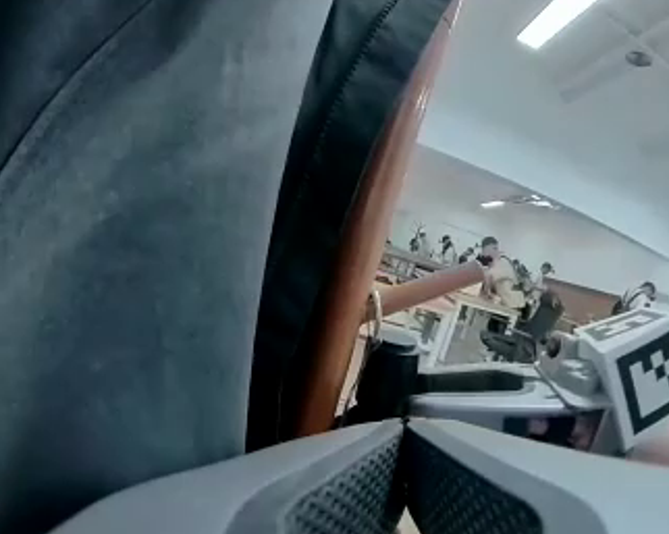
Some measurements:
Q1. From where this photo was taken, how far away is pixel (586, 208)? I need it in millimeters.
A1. 3010

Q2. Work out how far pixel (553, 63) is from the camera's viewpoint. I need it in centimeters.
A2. 245.2

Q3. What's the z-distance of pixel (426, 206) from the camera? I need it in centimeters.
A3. 394.2

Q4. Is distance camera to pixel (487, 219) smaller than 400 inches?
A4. Yep

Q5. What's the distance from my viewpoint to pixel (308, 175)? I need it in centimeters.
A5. 14.5

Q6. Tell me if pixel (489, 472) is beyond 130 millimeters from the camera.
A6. Nope

